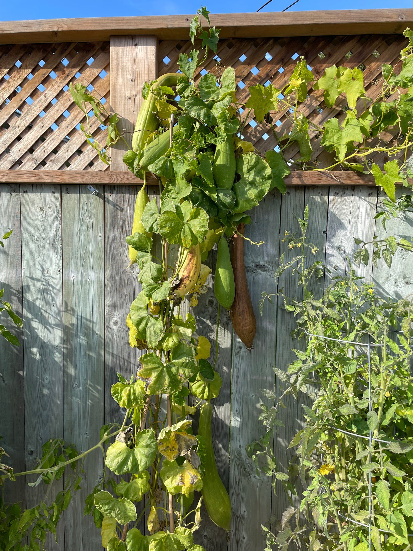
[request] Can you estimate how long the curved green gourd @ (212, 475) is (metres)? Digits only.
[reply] 0.38
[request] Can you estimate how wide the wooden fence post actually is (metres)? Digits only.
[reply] 0.14
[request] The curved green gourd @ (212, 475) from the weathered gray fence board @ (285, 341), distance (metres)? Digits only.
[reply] 0.48
